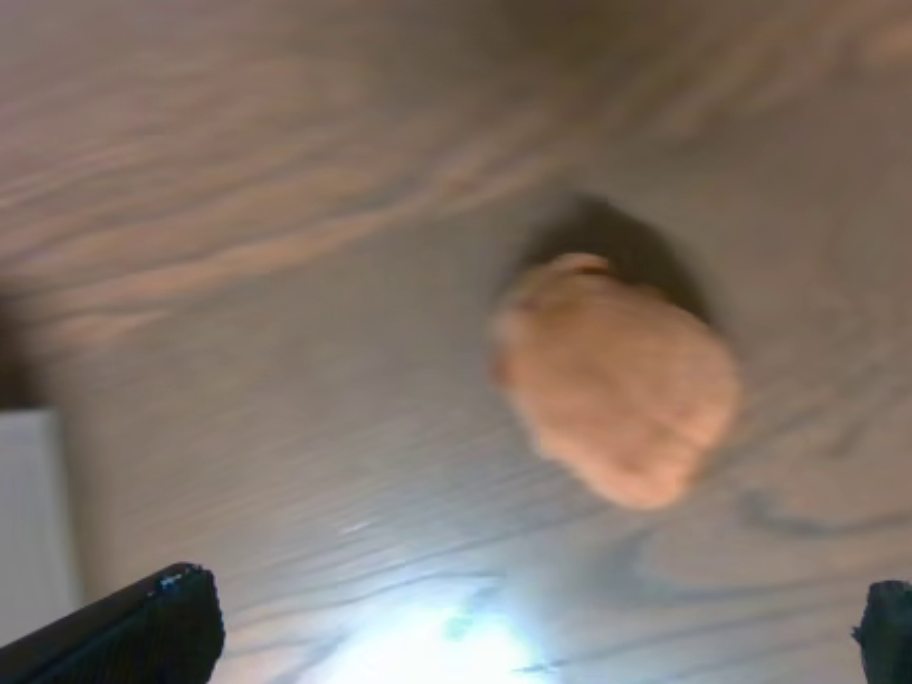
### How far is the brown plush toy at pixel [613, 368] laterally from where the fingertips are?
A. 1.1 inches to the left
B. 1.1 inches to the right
B. 1.1 inches to the right

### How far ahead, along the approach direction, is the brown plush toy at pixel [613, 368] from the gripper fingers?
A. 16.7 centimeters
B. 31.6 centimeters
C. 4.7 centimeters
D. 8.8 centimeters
A. 16.7 centimeters

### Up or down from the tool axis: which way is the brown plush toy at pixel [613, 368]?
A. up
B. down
B. down

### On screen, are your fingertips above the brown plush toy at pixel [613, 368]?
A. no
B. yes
A. no

